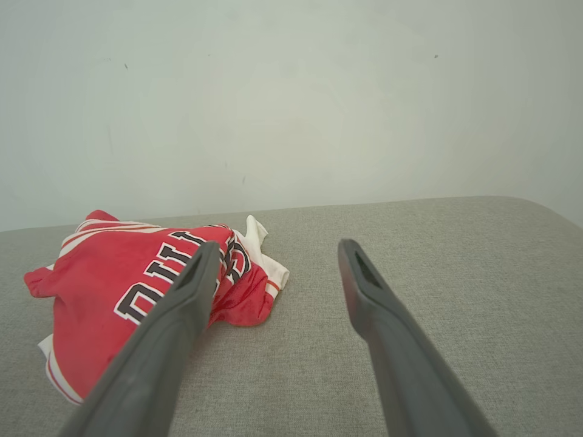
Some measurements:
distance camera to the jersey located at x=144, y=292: 0.197 meters
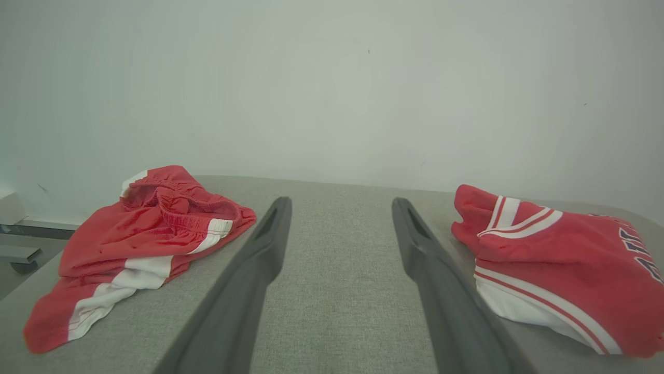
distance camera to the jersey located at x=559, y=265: 0.228 meters
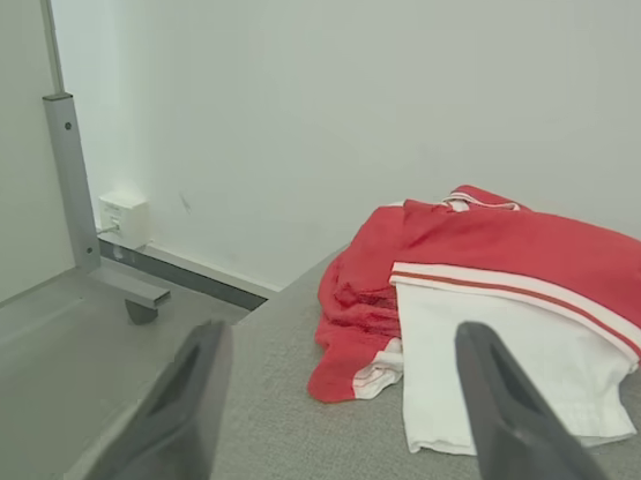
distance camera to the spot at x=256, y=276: 1.035 meters
